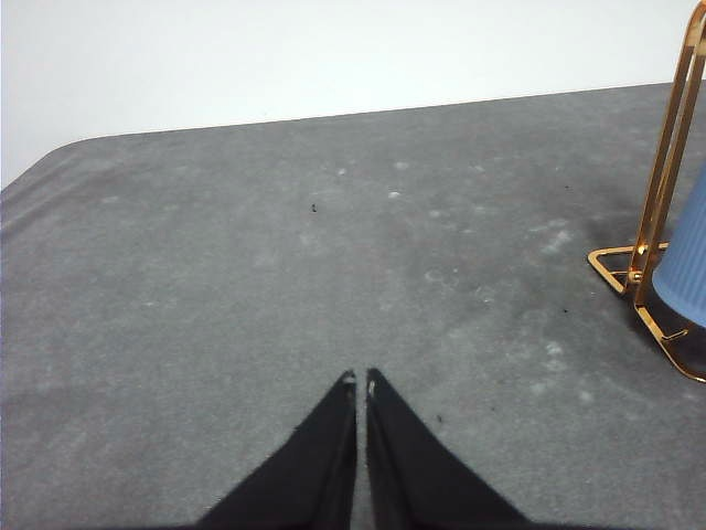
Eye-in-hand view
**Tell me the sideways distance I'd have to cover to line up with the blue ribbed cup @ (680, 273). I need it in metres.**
In the left-right direction, the blue ribbed cup @ (680, 273) is displaced from the claw by 0.144 m to the right.

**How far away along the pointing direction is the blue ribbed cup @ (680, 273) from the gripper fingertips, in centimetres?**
Looking down the gripper's axis, the fingertips are behind the blue ribbed cup @ (680, 273) by 10.9 cm.

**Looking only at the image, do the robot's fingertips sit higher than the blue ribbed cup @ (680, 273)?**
No.

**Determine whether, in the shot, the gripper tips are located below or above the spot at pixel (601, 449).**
The gripper tips appear above the spot at pixel (601, 449) in the shot.

